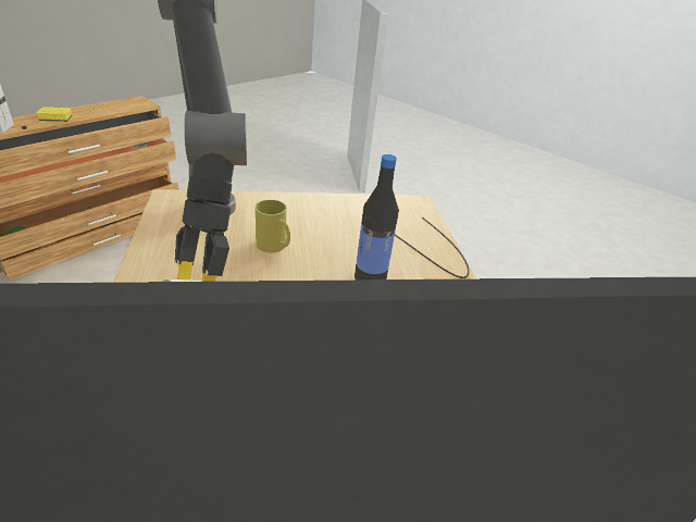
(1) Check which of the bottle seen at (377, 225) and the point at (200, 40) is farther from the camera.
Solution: The bottle seen at (377, 225)
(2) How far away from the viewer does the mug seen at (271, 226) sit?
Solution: 42.6 inches
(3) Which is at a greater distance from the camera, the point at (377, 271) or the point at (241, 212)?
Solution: The point at (241, 212)
